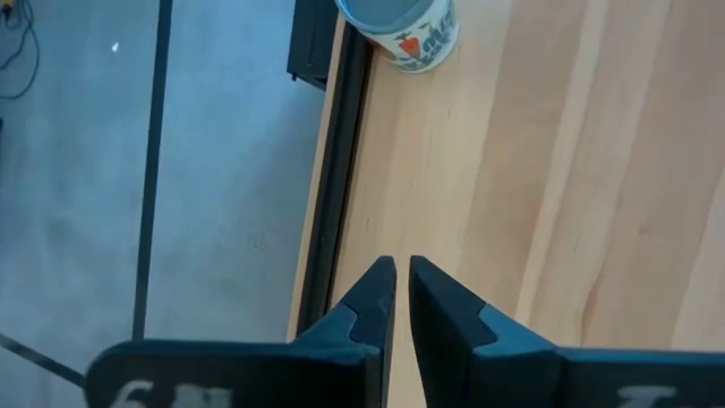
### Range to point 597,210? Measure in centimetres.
The camera is 24.6 centimetres from point 597,210.

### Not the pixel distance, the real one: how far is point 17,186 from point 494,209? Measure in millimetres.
They're about 2508 millimetres apart.

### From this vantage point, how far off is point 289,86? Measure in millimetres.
Somewhere near 1288 millimetres.

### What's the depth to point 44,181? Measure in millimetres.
I'd estimate 1812 millimetres.

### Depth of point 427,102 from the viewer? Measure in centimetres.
28.2 centimetres from the camera.

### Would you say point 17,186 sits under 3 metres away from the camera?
yes

